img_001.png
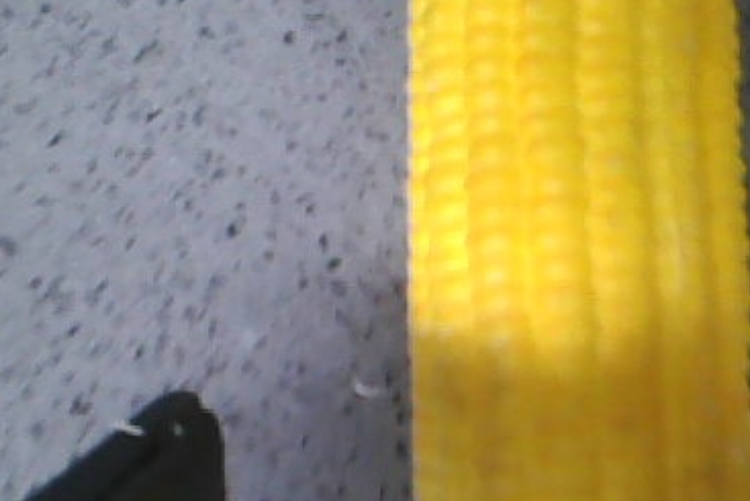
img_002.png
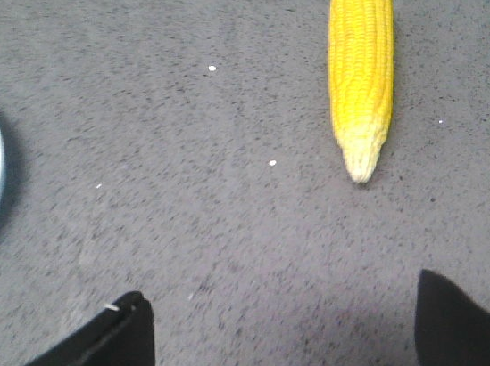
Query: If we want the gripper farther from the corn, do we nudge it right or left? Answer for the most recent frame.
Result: left
